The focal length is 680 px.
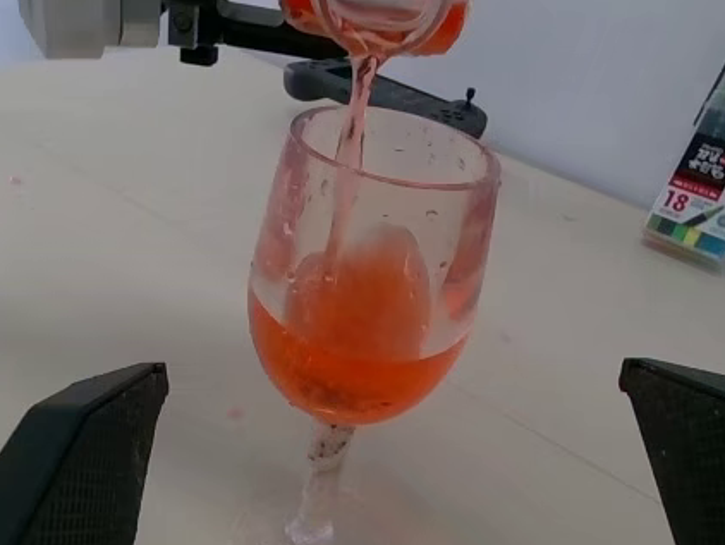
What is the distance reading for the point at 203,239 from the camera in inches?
18.36

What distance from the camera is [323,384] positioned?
206mm

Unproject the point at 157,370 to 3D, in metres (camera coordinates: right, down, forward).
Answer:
(-0.030, 0.015, 0.099)

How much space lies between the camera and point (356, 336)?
0.195 meters

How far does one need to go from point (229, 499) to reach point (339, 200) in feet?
0.522

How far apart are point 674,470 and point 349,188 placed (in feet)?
0.367

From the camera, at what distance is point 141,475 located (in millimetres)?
90

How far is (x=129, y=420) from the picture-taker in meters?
0.085

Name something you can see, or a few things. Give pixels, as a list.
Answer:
- wine glass [361, 322]

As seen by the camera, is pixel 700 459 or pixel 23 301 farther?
pixel 23 301

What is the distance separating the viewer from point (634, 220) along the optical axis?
2.117 feet

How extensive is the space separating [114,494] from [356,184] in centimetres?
11.7

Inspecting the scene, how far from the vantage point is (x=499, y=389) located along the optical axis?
38.1cm

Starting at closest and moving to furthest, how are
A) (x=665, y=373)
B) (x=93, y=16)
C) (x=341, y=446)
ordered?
(x=665, y=373)
(x=93, y=16)
(x=341, y=446)

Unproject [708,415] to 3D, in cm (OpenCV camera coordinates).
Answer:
(4.2, 1.7, 8.3)

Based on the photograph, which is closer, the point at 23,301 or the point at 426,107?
the point at 23,301

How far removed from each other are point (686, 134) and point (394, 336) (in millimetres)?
551

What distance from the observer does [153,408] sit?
0.315ft
